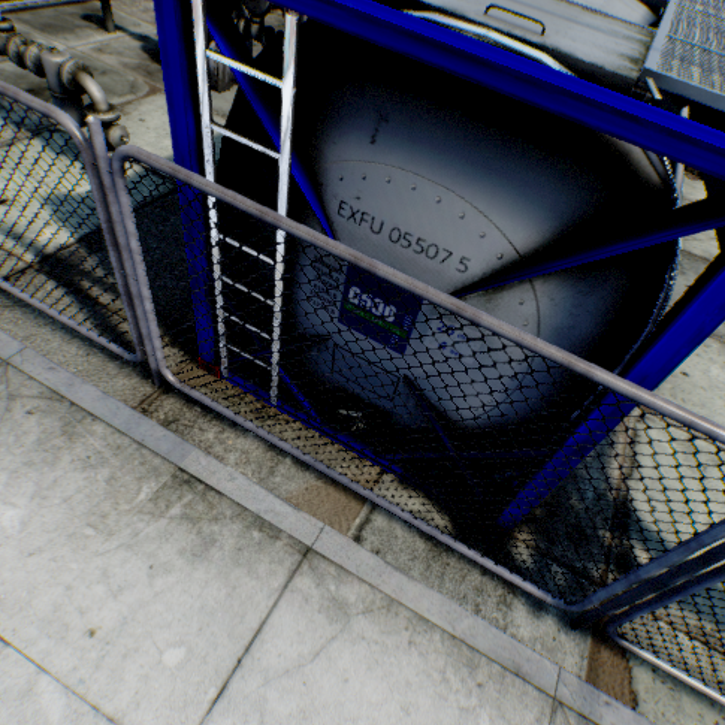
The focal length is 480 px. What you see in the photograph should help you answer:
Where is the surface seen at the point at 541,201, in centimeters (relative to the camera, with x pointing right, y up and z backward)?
(82, 74, -213)

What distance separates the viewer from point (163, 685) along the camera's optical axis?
286cm

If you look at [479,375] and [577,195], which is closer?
[577,195]

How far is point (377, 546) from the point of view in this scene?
356 centimetres

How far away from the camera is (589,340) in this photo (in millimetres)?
2478

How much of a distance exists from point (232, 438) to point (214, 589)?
3.72ft

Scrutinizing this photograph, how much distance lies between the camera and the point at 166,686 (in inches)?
113

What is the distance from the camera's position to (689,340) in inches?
80.5

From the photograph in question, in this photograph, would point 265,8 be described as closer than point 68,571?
No

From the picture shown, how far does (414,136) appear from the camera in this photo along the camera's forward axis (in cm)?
222

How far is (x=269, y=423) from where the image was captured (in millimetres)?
4083

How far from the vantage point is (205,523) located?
11.4ft

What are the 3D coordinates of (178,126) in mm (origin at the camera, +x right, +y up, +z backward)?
(-1020, 1323, -2694)

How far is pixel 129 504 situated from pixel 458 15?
361 centimetres

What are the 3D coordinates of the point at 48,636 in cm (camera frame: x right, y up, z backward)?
(-183, -160, -294)

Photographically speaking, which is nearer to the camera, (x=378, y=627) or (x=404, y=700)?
(x=404, y=700)

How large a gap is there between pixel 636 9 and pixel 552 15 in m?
1.79

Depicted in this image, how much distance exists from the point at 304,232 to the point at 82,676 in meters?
2.79

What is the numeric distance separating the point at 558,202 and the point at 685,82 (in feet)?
2.94

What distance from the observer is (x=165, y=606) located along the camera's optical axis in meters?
3.12

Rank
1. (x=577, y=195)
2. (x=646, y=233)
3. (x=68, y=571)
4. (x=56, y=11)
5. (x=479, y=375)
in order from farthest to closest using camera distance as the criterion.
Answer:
(x=56, y=11)
(x=68, y=571)
(x=479, y=375)
(x=577, y=195)
(x=646, y=233)

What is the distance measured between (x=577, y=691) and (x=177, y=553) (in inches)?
111

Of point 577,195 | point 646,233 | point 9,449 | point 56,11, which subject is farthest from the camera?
point 56,11
